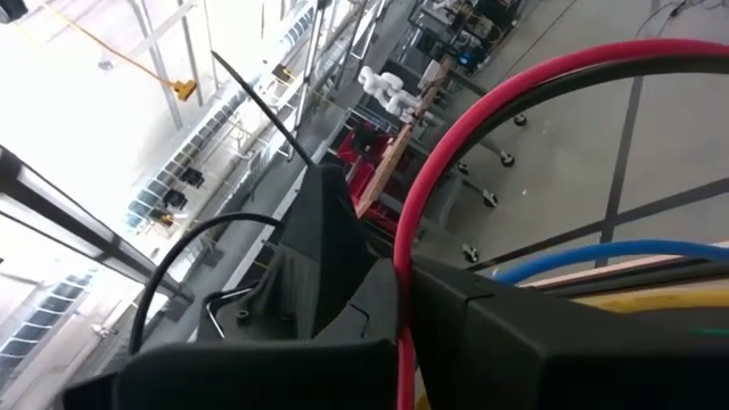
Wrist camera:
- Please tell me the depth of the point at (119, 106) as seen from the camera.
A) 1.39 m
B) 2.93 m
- B)
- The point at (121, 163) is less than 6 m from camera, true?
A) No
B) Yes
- B)
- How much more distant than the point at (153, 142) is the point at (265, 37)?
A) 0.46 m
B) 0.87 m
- B)
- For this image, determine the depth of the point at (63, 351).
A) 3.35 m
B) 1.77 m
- A)
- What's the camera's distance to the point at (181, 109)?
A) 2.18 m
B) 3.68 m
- B)
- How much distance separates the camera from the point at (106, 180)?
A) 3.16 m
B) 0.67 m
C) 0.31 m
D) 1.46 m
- A)
